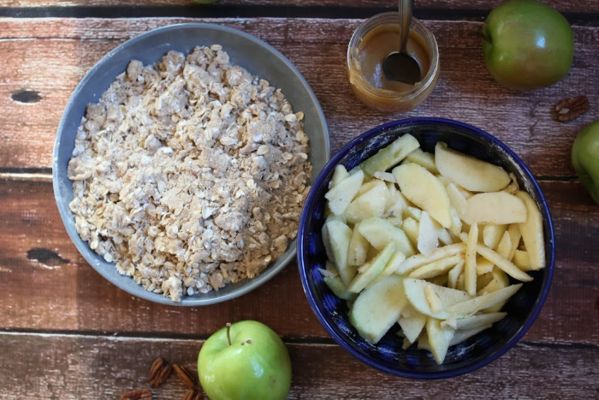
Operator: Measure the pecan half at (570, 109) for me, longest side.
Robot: 3.2 cm
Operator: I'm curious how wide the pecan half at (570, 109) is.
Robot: 1.8 cm
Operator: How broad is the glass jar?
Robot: 7.7 cm
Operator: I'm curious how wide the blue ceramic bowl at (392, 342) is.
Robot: 19.3 cm
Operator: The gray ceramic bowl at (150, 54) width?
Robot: 23.1 cm
